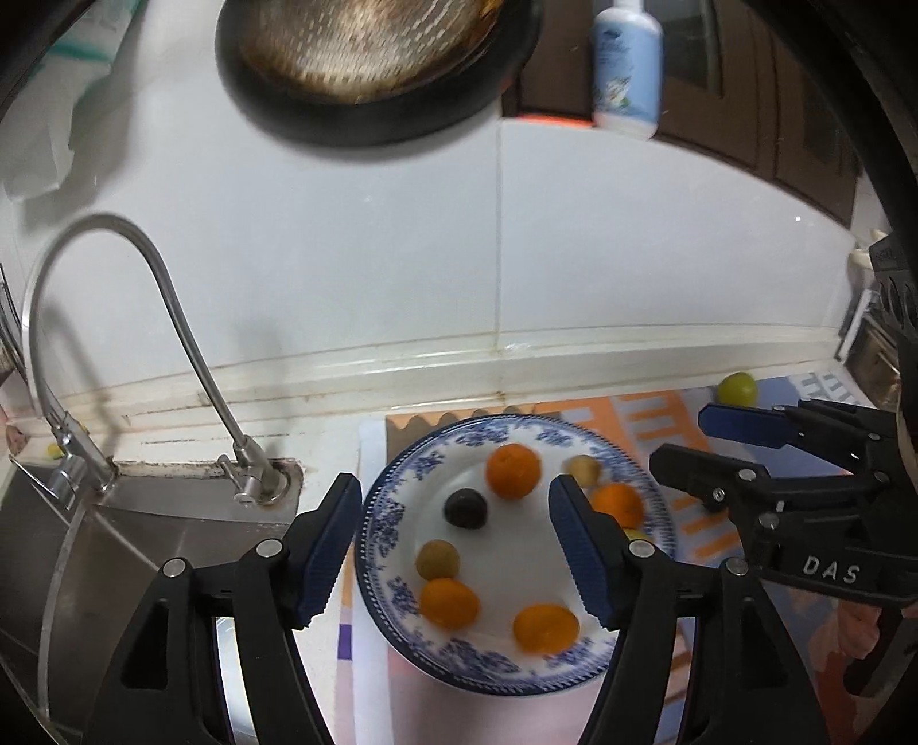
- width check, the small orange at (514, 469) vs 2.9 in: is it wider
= No
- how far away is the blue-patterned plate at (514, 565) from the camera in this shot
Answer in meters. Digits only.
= 0.208
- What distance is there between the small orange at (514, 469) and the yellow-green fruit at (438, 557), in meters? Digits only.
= 0.080
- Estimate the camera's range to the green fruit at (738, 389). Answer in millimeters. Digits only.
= 276
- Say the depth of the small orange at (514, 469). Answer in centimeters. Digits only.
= 23.5
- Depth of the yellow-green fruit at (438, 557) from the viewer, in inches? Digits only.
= 7.6
